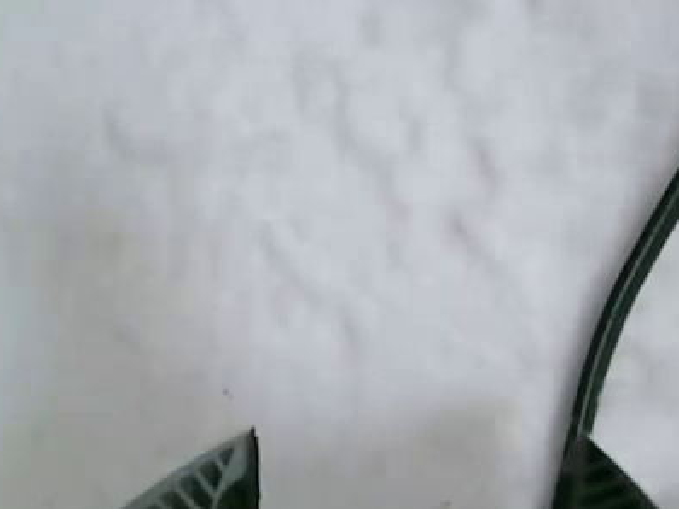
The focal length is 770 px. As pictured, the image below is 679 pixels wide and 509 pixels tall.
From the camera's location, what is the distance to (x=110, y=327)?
0.17 meters

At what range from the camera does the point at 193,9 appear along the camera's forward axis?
7.10 inches

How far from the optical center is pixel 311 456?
148 mm

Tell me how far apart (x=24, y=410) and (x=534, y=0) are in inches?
5.43

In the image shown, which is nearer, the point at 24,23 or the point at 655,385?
the point at 655,385

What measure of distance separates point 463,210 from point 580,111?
0.03m

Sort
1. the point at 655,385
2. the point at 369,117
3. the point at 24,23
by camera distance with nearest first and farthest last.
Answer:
the point at 655,385
the point at 369,117
the point at 24,23

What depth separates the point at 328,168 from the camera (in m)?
0.16

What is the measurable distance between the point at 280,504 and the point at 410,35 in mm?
99

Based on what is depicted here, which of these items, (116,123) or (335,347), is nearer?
(335,347)

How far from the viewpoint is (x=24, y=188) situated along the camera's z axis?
0.18 meters

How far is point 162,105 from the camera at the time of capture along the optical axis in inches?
6.96

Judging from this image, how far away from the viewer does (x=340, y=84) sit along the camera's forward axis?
166 mm

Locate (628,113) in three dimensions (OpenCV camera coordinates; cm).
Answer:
(5.3, -2.6, 14.8)

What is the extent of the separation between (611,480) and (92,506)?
0.11 meters

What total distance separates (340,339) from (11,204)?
89mm

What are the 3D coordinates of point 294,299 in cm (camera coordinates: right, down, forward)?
(-0.9, 0.9, 15.7)

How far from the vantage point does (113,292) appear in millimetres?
169

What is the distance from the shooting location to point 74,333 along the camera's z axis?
17.0cm

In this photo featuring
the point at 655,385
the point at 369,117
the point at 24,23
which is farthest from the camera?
the point at 24,23

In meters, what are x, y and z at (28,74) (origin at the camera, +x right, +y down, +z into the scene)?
(-0.076, -0.044, 0.190)

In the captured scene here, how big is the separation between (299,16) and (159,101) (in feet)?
0.12
